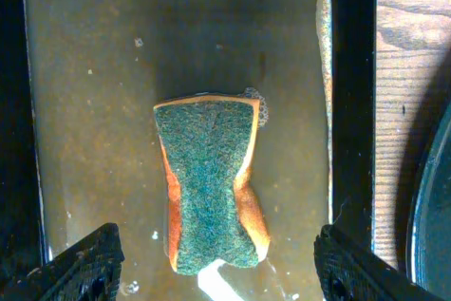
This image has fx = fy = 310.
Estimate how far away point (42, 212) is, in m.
0.179
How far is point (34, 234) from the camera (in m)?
0.173
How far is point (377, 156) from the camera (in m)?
0.188
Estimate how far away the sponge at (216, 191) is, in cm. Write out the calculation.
True size ≈ 8.4 cm
Edges: (207, 94), (224, 261)
Size in pixels = √((224 - 207)² + (261 - 94)²) = 168 px
Depth = focal length · true size / size in pixels = 310 · 8.4 / 168 = 15.5 cm
